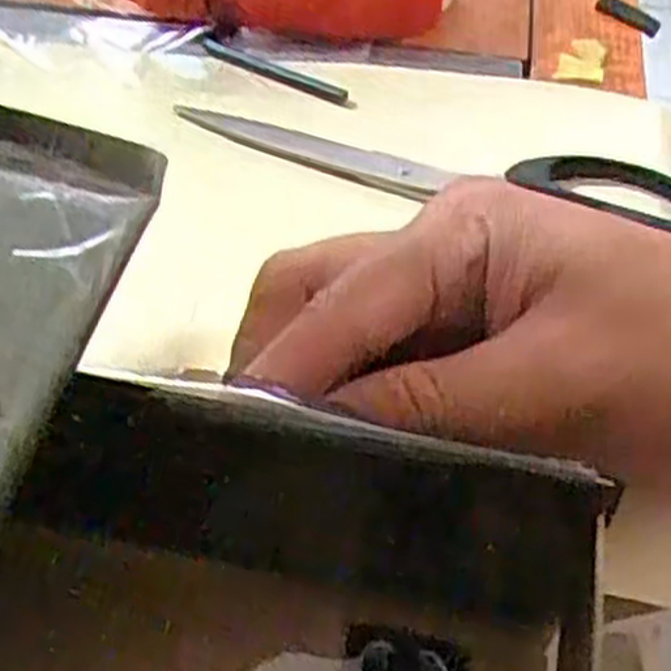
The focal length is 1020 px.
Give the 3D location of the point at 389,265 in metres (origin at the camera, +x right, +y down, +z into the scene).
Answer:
(0.013, -0.017, 0.249)

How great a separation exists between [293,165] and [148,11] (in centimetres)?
11.2

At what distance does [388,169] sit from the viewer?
36.5cm

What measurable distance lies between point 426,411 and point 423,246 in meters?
0.042

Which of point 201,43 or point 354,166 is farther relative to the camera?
point 201,43

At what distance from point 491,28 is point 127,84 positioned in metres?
0.156

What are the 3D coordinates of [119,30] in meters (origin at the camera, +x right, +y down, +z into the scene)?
(-0.091, -0.129, 0.432)

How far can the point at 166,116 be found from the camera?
400 millimetres

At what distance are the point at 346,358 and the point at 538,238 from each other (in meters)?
0.054

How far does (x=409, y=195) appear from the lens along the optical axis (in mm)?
364

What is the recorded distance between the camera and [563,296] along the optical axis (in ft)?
0.768

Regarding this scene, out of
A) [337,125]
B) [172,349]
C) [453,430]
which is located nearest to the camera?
[453,430]

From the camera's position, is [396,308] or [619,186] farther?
[619,186]

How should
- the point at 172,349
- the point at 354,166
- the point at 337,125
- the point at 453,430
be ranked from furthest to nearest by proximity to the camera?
the point at 337,125
the point at 354,166
the point at 172,349
the point at 453,430

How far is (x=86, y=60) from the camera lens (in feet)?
1.352

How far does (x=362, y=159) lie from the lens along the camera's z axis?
36.4 cm

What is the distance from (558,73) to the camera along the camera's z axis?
0.427 metres

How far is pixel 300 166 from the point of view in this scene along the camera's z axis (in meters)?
0.377

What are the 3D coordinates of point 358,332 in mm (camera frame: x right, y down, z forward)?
(5, -1, 240)

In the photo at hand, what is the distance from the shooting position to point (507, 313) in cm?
23.9

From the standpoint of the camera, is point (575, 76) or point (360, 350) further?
point (575, 76)

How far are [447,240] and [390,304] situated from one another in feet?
0.069

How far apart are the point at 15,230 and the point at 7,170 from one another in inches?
0.75
